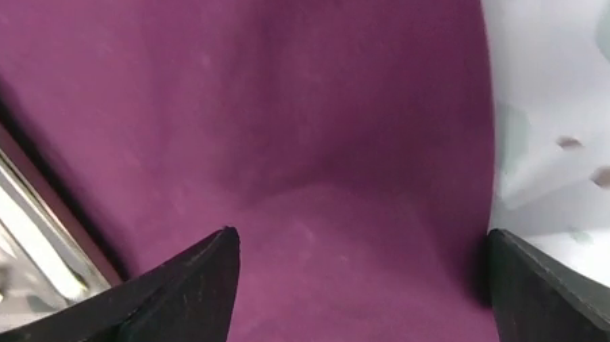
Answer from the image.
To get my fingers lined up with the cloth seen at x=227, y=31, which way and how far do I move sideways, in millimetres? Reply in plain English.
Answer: It comes to 34 mm to the left.
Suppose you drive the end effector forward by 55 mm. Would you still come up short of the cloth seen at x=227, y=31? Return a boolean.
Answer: false
